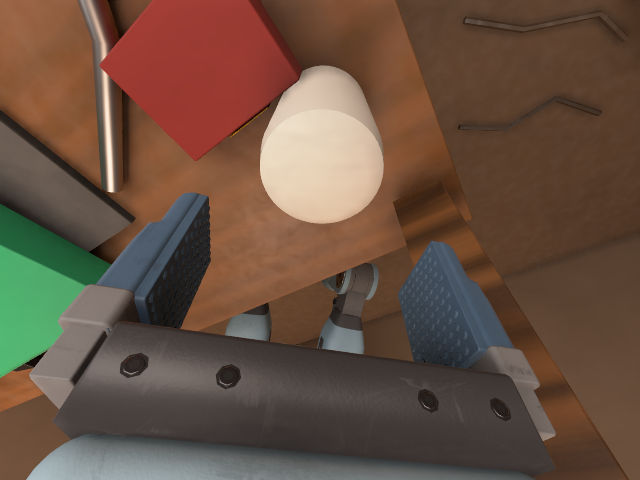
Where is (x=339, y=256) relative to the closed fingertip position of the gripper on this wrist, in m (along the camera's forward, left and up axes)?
(0.291, -0.031, -0.019)

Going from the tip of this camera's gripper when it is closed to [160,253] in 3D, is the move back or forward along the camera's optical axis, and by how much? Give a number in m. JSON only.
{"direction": "back", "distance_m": 0.046}

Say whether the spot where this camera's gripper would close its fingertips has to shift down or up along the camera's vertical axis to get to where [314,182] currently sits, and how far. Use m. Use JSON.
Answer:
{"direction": "up", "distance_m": 0.043}

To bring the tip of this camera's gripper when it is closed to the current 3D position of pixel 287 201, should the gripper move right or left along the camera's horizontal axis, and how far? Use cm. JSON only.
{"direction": "left", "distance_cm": 2.1}

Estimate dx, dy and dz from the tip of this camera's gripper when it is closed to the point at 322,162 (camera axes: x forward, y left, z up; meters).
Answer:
(0.048, -0.003, 0.054)

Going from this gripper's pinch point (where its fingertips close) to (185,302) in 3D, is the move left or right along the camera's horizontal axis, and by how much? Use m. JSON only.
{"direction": "left", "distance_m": 0.048}

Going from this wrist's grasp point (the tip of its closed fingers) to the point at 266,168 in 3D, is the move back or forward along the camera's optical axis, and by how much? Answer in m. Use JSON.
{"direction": "forward", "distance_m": 0.058}

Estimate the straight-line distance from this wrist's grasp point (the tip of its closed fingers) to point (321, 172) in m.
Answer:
0.07

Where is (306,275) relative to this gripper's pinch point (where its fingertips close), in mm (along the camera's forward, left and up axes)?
(318, 19, -51)

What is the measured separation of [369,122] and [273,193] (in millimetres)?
79

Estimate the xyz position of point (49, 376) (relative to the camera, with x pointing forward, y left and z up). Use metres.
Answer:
(0.056, 0.054, -0.027)

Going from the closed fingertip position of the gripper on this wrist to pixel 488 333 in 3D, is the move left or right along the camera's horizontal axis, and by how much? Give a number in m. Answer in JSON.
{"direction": "right", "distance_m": 0.055}

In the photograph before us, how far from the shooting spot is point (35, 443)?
159.4 cm

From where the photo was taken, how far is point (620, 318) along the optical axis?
1227mm

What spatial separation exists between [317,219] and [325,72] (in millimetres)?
130

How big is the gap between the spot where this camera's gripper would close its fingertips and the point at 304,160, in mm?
73

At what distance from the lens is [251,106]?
0.814 feet

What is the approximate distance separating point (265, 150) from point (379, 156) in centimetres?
7.4

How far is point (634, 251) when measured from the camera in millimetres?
1364

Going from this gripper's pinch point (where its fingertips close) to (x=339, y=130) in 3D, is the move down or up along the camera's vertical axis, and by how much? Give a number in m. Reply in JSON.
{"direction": "up", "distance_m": 0.070}
